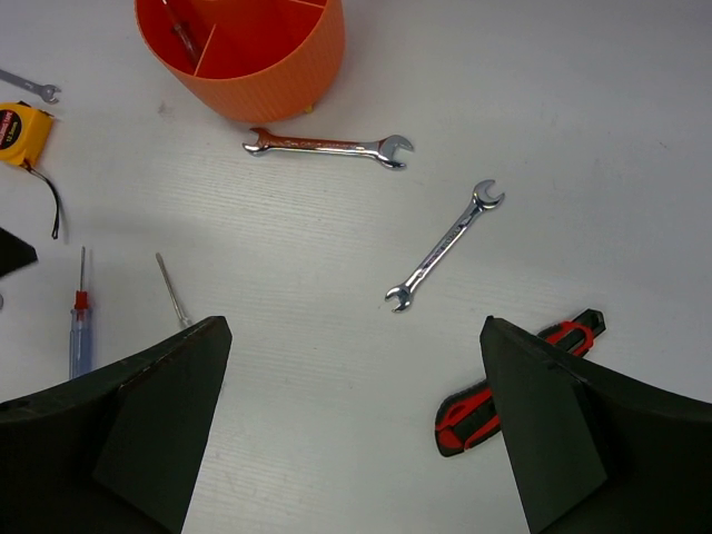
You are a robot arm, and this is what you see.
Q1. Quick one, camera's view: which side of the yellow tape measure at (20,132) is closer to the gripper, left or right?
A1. Right

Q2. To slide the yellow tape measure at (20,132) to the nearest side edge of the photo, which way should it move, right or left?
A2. Left

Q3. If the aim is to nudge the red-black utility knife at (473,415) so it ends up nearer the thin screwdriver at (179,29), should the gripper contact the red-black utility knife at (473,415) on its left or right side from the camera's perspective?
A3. Right

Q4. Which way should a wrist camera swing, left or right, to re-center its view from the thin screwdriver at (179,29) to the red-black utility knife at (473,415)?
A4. Right

